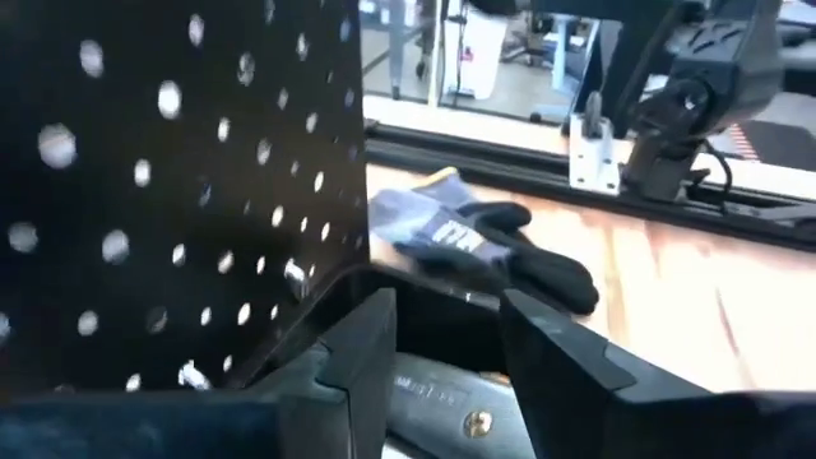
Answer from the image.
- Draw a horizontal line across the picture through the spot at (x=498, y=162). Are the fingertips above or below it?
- Below.
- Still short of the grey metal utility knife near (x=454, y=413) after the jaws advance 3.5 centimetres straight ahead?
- No.
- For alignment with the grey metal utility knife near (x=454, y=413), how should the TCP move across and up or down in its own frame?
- 0.5 centimetres right; 5.3 centimetres down.
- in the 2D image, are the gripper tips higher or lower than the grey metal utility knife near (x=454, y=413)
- Higher.
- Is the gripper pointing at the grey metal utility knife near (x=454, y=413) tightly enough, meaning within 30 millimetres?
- No.
